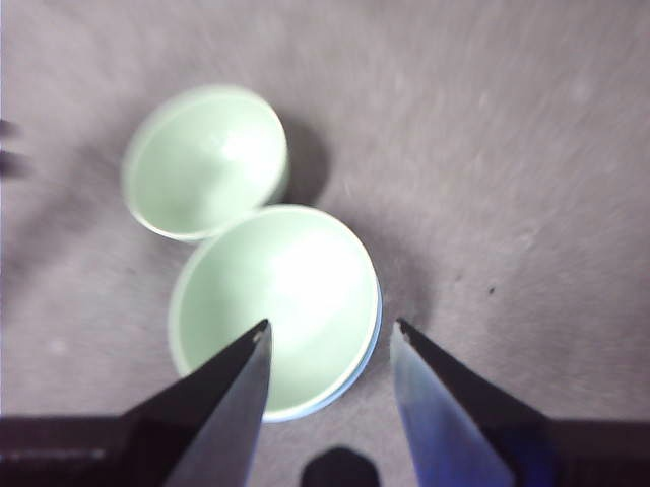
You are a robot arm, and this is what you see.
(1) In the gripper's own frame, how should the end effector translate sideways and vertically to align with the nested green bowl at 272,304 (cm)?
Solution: Left 4.6cm; down 10.0cm.
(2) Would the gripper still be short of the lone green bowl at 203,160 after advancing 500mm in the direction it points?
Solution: No.
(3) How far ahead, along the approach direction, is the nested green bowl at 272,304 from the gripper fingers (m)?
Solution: 0.194m.
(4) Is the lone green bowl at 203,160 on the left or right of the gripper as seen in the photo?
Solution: Left.
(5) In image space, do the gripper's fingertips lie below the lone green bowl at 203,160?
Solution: Yes.
